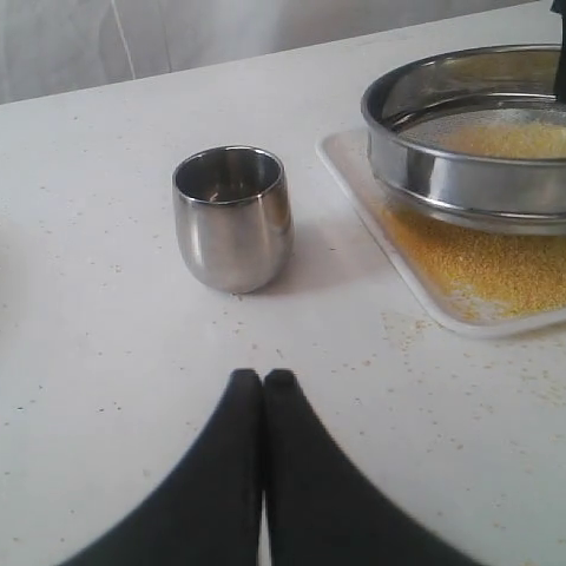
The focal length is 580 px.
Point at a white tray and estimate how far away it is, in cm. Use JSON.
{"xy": [341, 150], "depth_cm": 51.0}
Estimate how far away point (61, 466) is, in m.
0.28
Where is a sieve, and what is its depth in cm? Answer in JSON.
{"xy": [489, 91], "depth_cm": 47.1}
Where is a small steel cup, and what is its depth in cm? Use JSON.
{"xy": [234, 218], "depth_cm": 32.2}
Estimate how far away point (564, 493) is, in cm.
24.8
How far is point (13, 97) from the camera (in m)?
0.73
